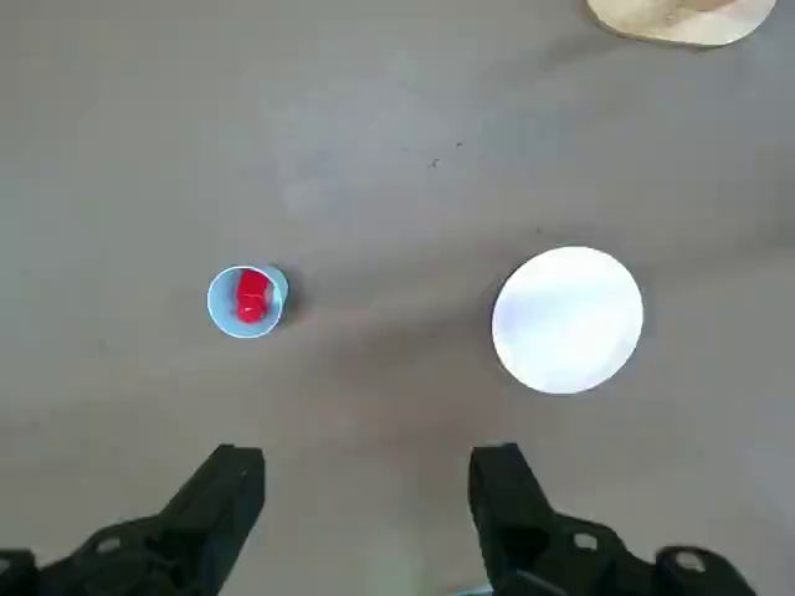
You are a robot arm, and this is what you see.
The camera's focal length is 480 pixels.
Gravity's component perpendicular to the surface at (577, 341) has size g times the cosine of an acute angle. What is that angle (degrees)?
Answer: 2
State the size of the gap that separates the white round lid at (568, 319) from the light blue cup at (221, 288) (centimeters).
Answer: 23.8
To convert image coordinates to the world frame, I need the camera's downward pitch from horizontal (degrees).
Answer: 77
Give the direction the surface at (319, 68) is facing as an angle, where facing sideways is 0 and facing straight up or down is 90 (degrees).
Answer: 90
